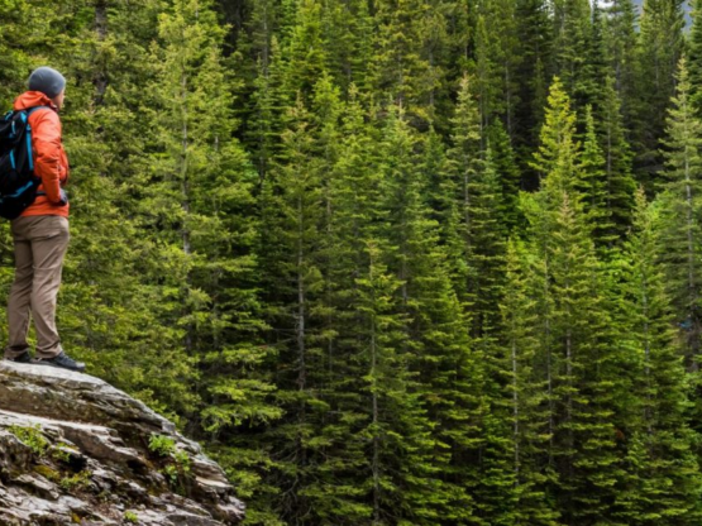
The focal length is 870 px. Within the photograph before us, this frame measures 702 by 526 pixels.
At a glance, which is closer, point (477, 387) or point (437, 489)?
point (437, 489)

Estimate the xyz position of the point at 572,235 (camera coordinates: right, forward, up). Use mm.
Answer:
(11432, 46483, 1418)

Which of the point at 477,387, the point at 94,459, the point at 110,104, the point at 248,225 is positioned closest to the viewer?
the point at 94,459

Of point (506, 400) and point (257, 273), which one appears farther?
point (506, 400)

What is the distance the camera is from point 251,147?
4936 cm

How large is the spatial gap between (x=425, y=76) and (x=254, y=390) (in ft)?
150

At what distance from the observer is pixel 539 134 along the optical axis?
73.7m

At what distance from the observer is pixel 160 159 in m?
25.0

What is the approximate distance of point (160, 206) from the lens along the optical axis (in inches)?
948

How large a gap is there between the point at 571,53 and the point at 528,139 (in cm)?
924

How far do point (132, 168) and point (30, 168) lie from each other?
57.0ft

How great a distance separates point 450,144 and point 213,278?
45846 millimetres

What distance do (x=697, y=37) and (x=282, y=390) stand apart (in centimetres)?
6453

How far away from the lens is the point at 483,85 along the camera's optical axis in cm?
7382

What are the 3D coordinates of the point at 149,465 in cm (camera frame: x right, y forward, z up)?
(-153, 648, -155)

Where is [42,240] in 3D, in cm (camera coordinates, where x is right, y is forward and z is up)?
(-250, 681, 18)

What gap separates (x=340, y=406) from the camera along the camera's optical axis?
32.5 metres

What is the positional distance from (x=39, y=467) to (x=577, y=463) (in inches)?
1394

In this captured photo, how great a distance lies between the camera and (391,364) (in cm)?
3423

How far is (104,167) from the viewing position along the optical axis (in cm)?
1692

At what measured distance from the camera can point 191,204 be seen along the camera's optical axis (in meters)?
26.8

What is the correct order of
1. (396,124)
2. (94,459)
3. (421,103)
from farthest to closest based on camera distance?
1. (421,103)
2. (396,124)
3. (94,459)

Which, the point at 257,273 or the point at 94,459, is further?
the point at 257,273
